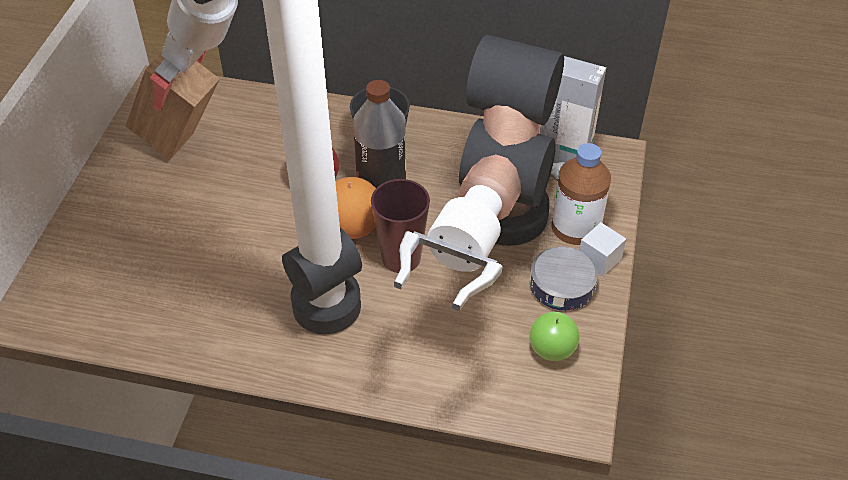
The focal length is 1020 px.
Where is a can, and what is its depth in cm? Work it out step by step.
Pixel: (563, 278)
Edges: (530, 279), (597, 279)
Size in pixels = 597 - 530 = 67 px
Actual size ~ 8.5 cm
Depth = focal length * actual size / size in pixels = 1020 * 8.5 / 67 = 129.4 cm
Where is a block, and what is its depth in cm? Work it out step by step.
Pixel: (603, 247)
Edges: (590, 231), (617, 262)
Size in pixels = sqrt((617 - 590)**2 + (262 - 231)**2) = 41 px
Actual size ~ 5.4 cm
Depth = focal length * actual size / size in pixels = 1020 * 5.4 / 41 = 134.3 cm
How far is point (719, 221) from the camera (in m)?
2.431
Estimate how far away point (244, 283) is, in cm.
133.2
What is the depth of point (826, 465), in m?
2.011
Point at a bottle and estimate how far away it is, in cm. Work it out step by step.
Pixel: (580, 195)
Edges: (556, 190), (606, 197)
Size in pixels = sqrt((606 - 556)**2 + (197 - 190)**2) = 50 px
Actual size ~ 6.5 cm
Depth = focal length * actual size / size in pixels = 1020 * 6.5 / 50 = 132.6 cm
